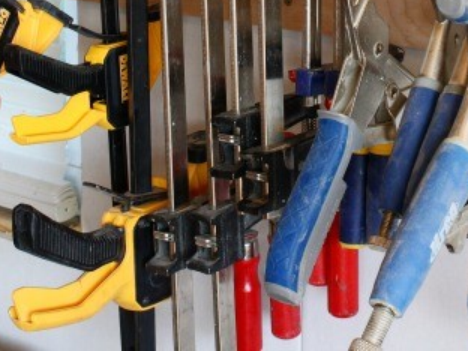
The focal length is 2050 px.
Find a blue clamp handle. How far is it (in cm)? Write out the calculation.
Location: (311, 207)
Endpoints: (278, 299), (344, 116)
Size in pixels = sqrt((344 - 278)**2 + (299 - 116)**2) = 195 px
Real size ~ 11.8 cm
Distance from the camera = focal length * real size / size in pixels = 2050 * 11.8 / 195 = 124.1 cm
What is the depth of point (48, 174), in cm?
175.5
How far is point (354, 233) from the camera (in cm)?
133.5
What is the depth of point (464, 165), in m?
1.155
